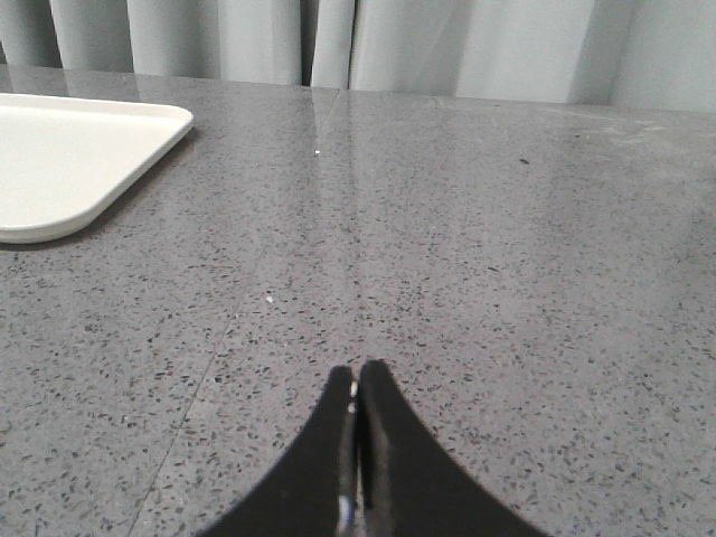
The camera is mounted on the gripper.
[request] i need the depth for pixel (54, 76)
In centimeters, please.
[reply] 57.7 cm.
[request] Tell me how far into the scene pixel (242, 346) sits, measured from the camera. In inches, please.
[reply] 8.9 in.
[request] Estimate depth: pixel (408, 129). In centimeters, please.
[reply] 48.2 cm.
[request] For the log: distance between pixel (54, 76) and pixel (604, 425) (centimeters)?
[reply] 60.4 cm.
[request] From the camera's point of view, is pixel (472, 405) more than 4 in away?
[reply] Yes.
